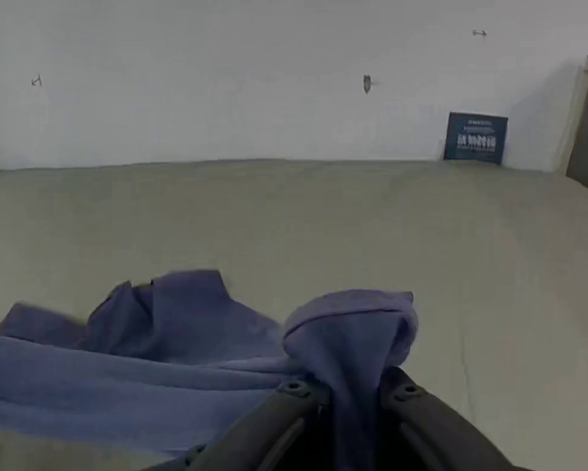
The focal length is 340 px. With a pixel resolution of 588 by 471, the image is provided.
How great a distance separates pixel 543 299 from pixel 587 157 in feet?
1.748

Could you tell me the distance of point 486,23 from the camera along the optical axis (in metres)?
0.616

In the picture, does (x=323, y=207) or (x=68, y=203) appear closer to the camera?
(x=323, y=207)

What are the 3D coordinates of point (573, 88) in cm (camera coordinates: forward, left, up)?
(65.1, -74.4, 40.7)

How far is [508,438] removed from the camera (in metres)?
0.234

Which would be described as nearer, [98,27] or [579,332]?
[579,332]

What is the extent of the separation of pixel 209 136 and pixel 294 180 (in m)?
0.293

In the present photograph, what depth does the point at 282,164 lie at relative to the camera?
0.785 metres

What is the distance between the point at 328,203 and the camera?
2.014 ft

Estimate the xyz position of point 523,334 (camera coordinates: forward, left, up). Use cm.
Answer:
(32.4, -26.1, -12.1)

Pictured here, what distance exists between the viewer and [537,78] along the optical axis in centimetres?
66.5

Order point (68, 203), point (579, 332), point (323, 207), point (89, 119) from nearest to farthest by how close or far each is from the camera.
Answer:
point (579, 332) < point (323, 207) < point (68, 203) < point (89, 119)

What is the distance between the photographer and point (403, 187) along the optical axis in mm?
651

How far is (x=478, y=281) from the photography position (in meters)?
0.409

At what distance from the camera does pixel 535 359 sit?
29.5 cm

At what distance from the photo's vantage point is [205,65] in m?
0.749

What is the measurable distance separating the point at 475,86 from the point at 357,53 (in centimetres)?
31.1

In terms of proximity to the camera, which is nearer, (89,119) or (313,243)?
(313,243)

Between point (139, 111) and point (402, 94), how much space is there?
67.6 centimetres

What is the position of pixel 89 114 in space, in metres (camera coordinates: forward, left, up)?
(0.831, 0.593, 0.324)

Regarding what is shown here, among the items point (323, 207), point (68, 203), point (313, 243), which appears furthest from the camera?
point (68, 203)

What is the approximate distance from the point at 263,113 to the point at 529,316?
0.712 meters

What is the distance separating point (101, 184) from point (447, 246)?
0.770 metres
